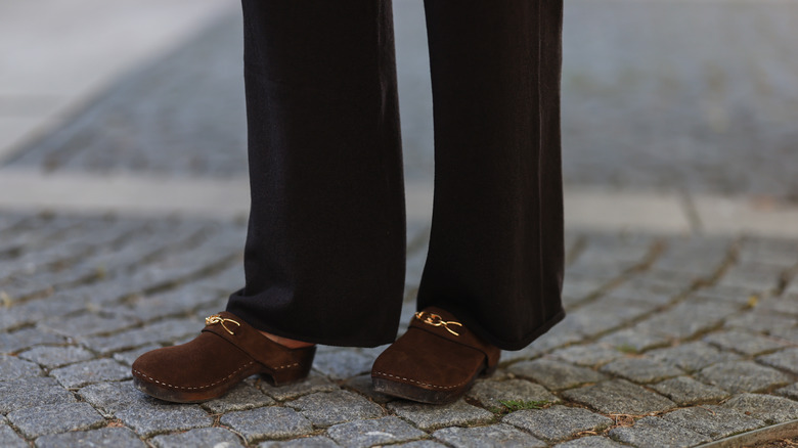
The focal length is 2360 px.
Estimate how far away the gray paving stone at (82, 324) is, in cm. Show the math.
Opposite edges: (47, 331), (131, 317)
True span ≈ 12.7 cm
Apparent span = √((131 − 47)² + (331 − 317)²) = 85 px
Depth = focal length × true span / apparent span = 2360 × 12.7 / 85 = 352.6 cm
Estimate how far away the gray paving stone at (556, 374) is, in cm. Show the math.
Opposite edges: (508, 368), (605, 377)
True span ≈ 13.7 cm
Apparent span = √((605 − 508)² + (377 − 368)²) = 97 px
Depth = focal length × true span / apparent span = 2360 × 13.7 / 97 = 333.3 cm
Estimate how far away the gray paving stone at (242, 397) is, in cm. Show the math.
Opposite edges: (201, 405), (263, 393)
True span ≈ 8.4 cm
Apparent span = √((263 − 201)² + (405 − 393)²) = 63 px
Depth = focal length × true span / apparent span = 2360 × 8.4 / 63 = 314.7 cm
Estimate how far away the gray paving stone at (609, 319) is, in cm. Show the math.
Opposite edges: (578, 331), (648, 303)
True span ≈ 11.6 cm
Apparent span = √((648 − 578)² + (331 − 303)²) = 75 px
Depth = focal length × true span / apparent span = 2360 × 11.6 / 75 = 365.0 cm
